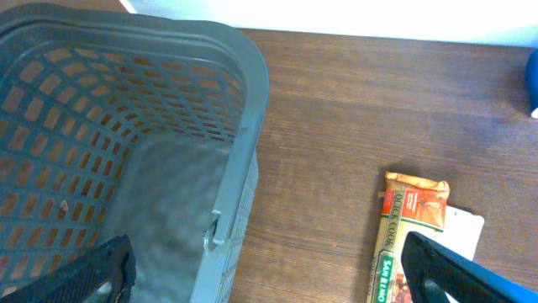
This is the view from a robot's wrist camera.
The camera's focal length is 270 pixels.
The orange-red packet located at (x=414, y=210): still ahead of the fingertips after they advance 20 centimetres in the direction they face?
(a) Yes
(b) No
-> a
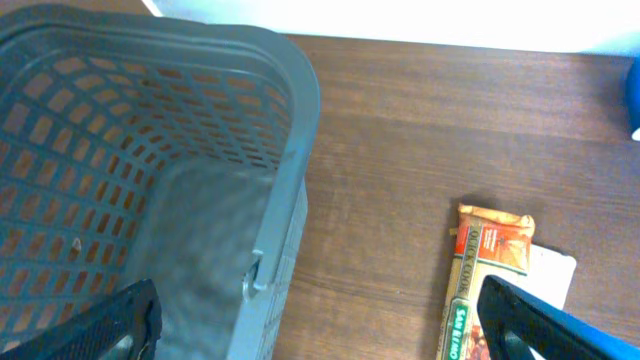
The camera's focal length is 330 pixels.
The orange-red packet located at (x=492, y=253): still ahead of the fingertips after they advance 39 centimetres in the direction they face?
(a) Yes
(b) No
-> b
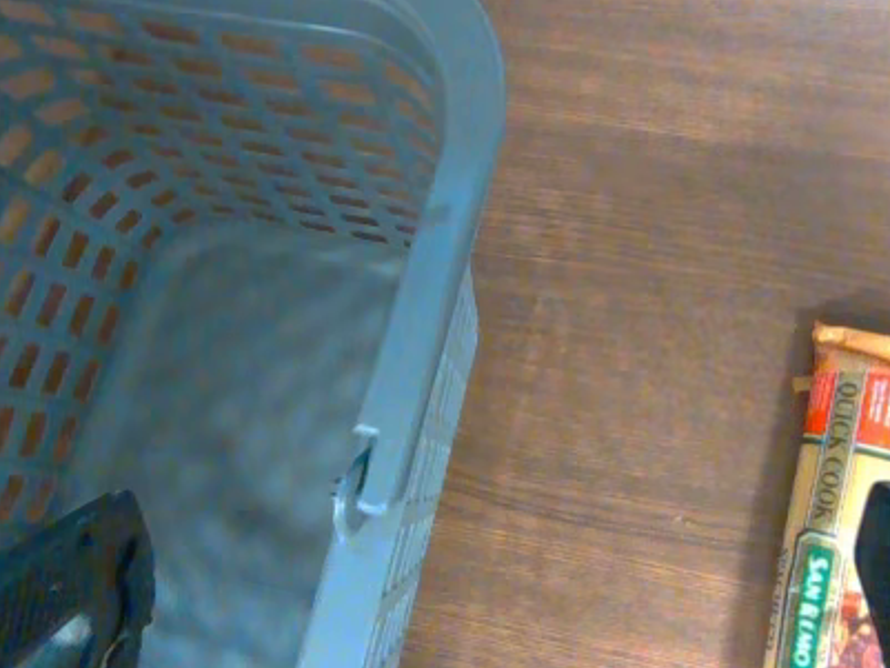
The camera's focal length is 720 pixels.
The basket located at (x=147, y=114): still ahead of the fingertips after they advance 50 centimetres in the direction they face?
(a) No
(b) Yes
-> a
